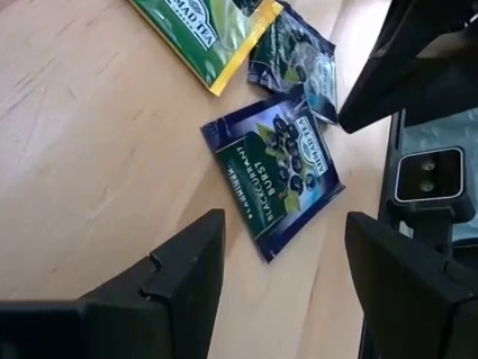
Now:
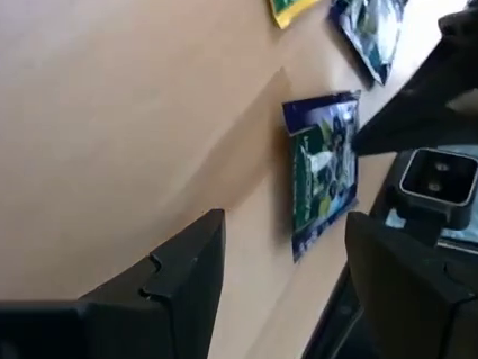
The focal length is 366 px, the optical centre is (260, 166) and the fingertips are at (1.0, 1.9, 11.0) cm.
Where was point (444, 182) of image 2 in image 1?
[435, 180]
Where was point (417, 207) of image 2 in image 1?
[419, 212]
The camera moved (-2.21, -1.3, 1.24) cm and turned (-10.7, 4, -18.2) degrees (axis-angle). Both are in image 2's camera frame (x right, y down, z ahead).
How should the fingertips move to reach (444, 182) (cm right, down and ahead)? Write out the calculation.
Match in image 1: (435, 180)
Lens distortion: small
With the camera's turn undone = (435, 180) rotated by (10.7, -4, 18.2) degrees = (402, 162)
Parallax in x = 402 - 444 = -42 px
Pixels from centre = 402 - 260 = 142 px
Depth = (focal length * move right - pixels from centre * move ahead) / parallax = (366 * (-2.21) - 142 * 1.24) / (-42) = (-808.86 - 176.08) / (-42) = -984.94 / (-42) = 23.5 cm
Right of the camera ~ 12.0 cm
Down from the camera ~ 1.1 cm
Offset = (right, down, depth) - fingertips = (12.0, 1.1, 23.5) - (1.0, 1.9, 11.0) = (11.0, -0.8, 12.5) cm
If I closed now, would that point be between the fingertips? no
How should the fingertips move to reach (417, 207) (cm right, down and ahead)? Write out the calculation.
Match in image 1: (419, 212)
Lens distortion: small
With the camera's turn undone = (419, 212) rotated by (10.7, -4, 18.2) degrees = (377, 186)
Parallax in x = 377 - 417 = -40 px
Pixels from centre = 377 - 260 = 117 px
Depth = (focal length * move right - pixels from centre * move ahead) / parallax = (366 * (-2.21) - 117 * 1.24) / (-40) = (-808.86 - 145.08) / (-40) = -953.94 / (-40) = 23.8 cm
Right of the camera = (x - centre x) * depth / focal length = (417 - 260) * 23.8 / 366 = 10.2 cm
Down from the camera = (y - centre y) * depth / focal length = (207 - 166) * 23.8 / 366 = 2.7 cm
Offset = (right, down, depth) - fingertips = (10.2, 2.7, 23.8) - (1.0, 1.9, 11.0) = (9.2, 0.8, 12.8) cm
If I closed now, would that point be between the fingertips? no
